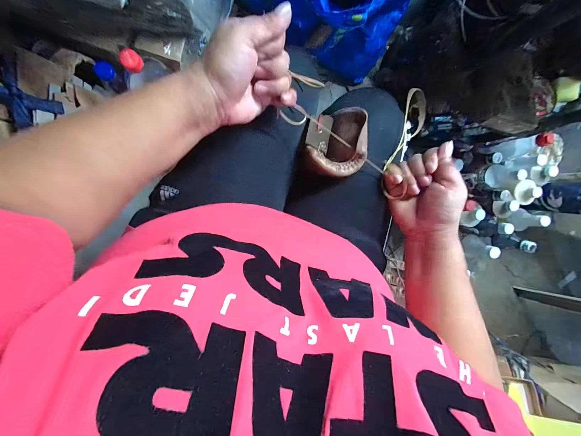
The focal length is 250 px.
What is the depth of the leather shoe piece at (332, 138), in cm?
33.1
